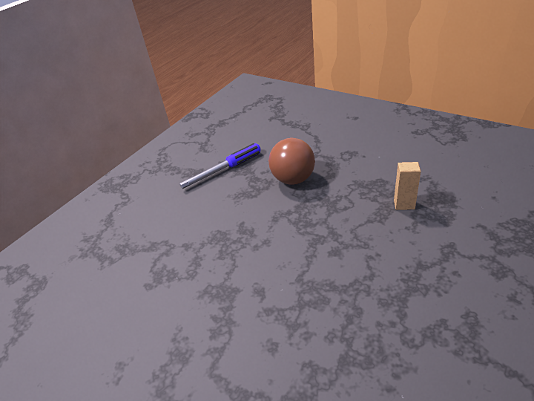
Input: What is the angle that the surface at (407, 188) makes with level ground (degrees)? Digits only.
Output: 90
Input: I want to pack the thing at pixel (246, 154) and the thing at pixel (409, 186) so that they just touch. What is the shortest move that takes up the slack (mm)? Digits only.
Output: 192
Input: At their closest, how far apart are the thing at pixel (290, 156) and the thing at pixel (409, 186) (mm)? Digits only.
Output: 98
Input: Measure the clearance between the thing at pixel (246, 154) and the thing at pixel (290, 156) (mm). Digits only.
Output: 45
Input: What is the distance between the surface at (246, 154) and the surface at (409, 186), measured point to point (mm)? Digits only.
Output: 219
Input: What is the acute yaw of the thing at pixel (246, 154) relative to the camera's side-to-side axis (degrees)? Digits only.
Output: 36
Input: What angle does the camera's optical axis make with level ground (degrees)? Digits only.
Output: 41
